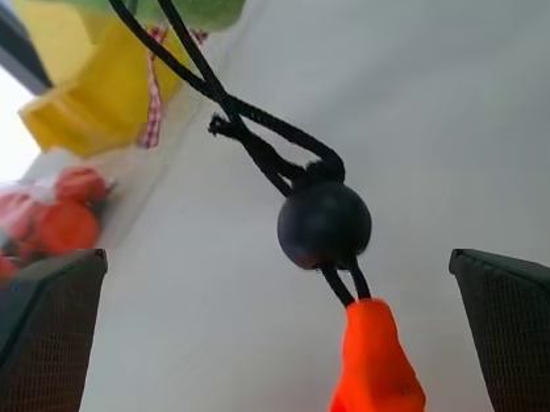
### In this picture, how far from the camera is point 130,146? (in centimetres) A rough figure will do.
The depth is 44 centimetres.

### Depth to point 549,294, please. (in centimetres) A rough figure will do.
8 centimetres from the camera.

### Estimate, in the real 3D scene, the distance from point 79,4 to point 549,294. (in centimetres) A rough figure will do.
~13 centimetres

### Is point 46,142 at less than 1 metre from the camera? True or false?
True.

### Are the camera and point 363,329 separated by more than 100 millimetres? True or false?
False.

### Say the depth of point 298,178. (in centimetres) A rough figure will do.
Approximately 11 centimetres.

